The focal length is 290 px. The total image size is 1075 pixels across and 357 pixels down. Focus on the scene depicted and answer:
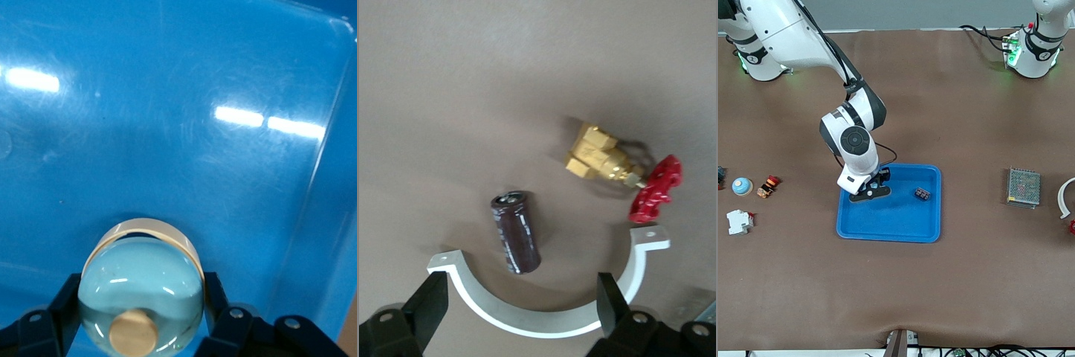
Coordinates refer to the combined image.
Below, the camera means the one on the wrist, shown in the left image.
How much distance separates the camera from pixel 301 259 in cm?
15.8

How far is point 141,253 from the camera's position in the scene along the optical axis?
0.124 meters

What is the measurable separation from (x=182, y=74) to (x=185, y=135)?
0.102ft

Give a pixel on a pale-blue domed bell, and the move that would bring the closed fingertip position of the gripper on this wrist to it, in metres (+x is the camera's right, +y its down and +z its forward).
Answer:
(142, 294), offset (0.005, -0.012, -0.044)

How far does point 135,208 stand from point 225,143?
0.061m

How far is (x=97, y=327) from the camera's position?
4.78 inches

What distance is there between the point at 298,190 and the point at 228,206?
1.55 inches

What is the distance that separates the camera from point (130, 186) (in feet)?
0.519

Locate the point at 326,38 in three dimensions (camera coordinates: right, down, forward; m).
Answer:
(0.075, -0.071, 0.150)

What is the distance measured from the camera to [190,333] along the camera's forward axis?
12.9 centimetres

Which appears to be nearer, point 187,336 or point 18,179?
point 187,336

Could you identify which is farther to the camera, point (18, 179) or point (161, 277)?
point (18, 179)

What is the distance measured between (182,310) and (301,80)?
12.8 cm

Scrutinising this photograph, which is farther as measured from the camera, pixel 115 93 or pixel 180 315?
pixel 115 93

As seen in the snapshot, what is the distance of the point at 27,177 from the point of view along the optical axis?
0.155m

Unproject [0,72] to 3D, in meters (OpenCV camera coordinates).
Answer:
(-0.094, -0.056, 0.146)

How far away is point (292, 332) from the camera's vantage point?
10.0cm

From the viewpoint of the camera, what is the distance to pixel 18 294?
16.6 cm
